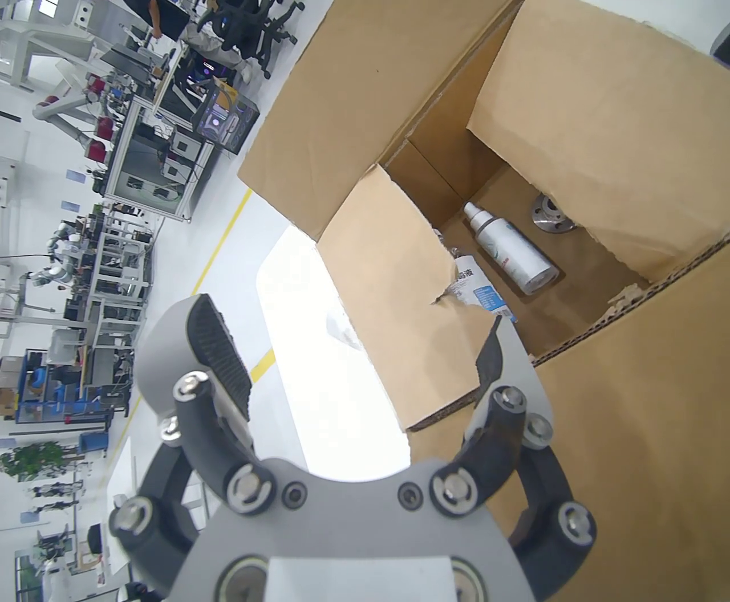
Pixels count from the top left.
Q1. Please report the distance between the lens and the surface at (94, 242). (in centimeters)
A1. The depth is 434.0 cm.

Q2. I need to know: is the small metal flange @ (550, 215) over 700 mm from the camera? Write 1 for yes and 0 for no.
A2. 0

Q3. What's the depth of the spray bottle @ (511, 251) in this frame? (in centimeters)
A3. Around 28.5 cm.

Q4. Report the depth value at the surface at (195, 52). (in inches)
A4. Close to 102.2 in.

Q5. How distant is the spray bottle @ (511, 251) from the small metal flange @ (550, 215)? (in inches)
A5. Approximately 2.4 in.

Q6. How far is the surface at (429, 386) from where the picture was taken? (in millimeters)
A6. Maybe 207 mm.

